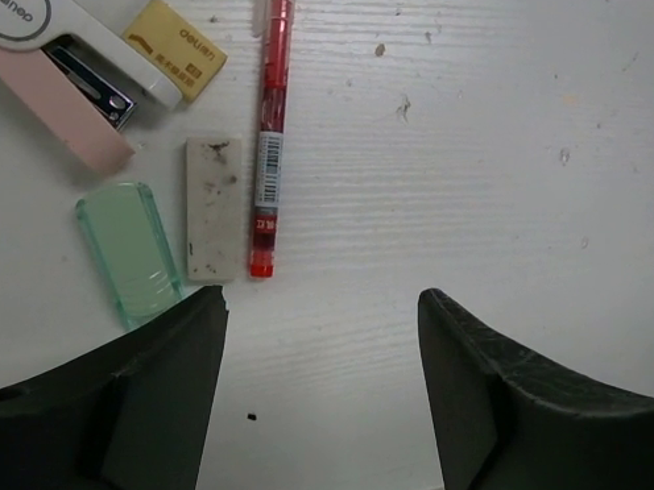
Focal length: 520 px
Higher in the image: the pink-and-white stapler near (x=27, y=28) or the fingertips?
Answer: the pink-and-white stapler near (x=27, y=28)
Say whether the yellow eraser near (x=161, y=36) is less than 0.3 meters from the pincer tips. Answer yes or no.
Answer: yes
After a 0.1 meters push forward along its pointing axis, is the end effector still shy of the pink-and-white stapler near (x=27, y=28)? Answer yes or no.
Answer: no
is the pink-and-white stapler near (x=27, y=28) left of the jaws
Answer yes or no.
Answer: yes
